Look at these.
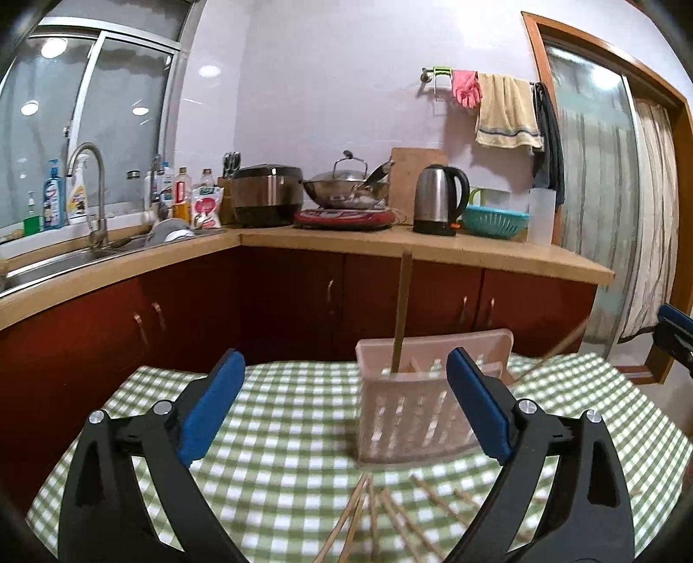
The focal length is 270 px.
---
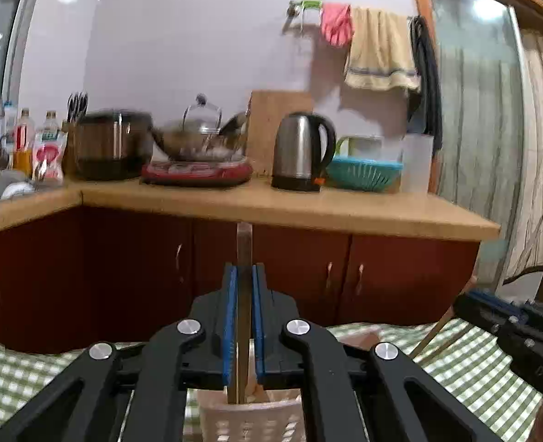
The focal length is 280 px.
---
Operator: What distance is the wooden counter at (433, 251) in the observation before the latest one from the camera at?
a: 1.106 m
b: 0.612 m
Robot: b
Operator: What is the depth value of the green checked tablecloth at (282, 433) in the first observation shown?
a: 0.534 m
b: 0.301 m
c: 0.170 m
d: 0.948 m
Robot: b
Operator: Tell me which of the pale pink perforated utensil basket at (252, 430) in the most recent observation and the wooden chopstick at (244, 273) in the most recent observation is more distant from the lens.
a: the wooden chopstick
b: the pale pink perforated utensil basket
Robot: b
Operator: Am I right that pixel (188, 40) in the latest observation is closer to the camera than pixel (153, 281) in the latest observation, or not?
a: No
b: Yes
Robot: a
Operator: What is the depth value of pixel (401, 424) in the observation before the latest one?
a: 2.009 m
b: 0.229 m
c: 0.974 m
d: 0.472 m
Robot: b
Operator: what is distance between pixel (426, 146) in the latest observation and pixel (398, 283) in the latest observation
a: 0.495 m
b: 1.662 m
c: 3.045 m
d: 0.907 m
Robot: a
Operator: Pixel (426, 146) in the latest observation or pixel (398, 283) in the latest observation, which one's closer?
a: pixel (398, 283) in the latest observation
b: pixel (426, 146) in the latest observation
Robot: a
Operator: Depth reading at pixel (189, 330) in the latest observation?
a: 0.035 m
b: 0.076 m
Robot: b
